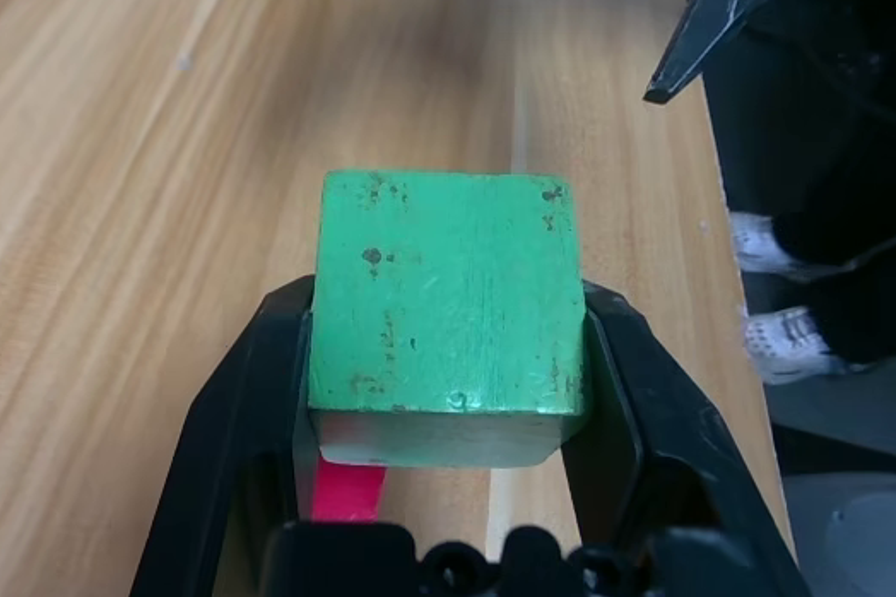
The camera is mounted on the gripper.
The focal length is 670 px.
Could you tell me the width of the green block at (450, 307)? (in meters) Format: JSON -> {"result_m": 0.041}
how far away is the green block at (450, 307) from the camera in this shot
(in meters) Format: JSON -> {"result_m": 0.102}
